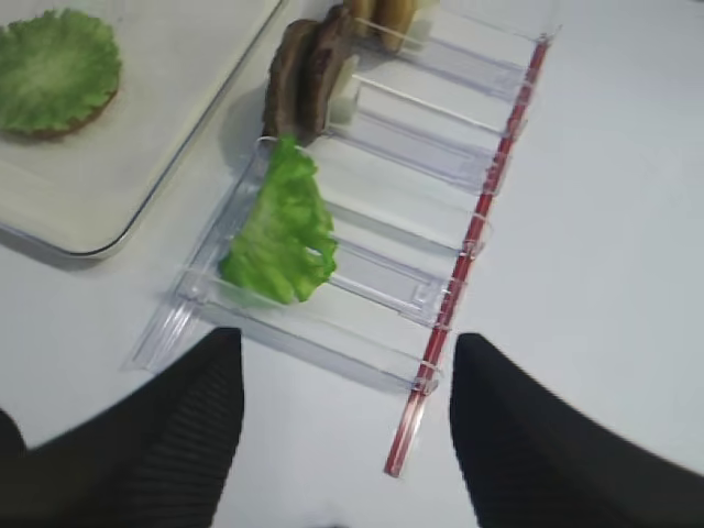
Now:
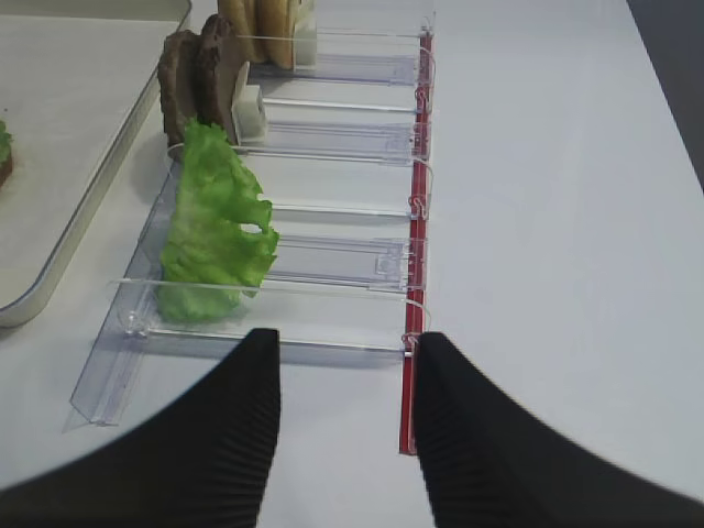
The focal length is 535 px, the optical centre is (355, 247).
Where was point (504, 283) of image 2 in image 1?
[522, 346]
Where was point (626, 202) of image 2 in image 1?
[666, 300]
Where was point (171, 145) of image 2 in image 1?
[264, 135]
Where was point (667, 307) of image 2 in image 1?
[657, 415]
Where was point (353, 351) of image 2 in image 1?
[371, 370]
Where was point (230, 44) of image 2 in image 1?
[345, 37]
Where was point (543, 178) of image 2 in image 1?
[599, 250]
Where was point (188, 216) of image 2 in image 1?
[264, 223]
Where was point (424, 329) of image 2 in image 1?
[437, 369]
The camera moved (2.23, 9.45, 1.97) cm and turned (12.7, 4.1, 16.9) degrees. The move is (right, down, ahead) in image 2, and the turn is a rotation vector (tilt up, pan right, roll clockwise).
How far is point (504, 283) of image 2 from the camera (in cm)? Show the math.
Same point in image 1: (522, 346)
Lens distortion: small
Without the rotation = (522, 346) rotated by (-12.7, -4.1, -16.9) degrees = (529, 420)
Disparity in y = 420 - 283 = 137 px
Pixels from centre = 420 - 247 = 173 px
Depth = (focal length * move down - pixels from centre * move ahead) / disparity = (535 * 9.45 - 173 * 1.97) / 137 = (5055.75 - 340.81) / 137 = 4714.94 / 137 = 34.4 cm
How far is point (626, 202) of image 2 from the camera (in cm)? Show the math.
Same point in image 1: (666, 300)
Lens distortion: small
Without the rotation = (666, 300) rotated by (-12.7, -4.1, -16.9) degrees = (644, 330)
Disparity in y = 330 - 202 = 128 px
Pixels from centre = 330 - 247 = 83 px
Depth = (focal length * move down - pixels from centre * move ahead) / disparity = (535 * 9.45 - 83 * 1.97) / 128 = (5055.75 - 163.51) / 128 = 4892.24 / 128 = 38.2 cm
